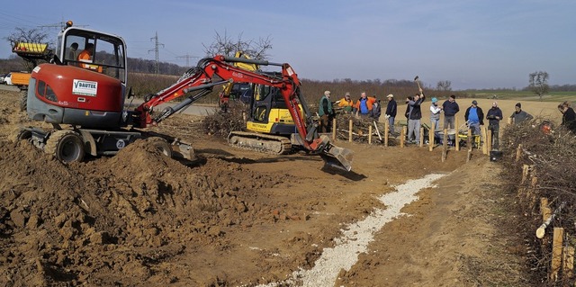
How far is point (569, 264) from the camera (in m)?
4.777
